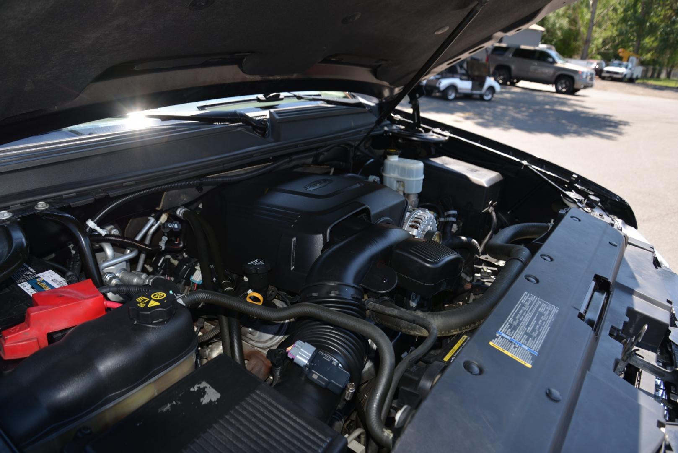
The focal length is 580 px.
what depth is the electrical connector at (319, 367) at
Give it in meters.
About 0.883 meters.
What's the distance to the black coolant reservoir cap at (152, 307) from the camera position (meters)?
It's roughly 0.837 meters from the lens.
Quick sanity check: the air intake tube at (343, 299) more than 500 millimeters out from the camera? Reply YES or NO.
YES
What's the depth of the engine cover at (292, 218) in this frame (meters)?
About 1.184 meters.
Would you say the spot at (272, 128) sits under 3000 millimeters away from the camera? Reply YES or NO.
YES
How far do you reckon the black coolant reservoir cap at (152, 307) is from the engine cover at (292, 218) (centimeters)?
Looks like 41.1 centimeters.
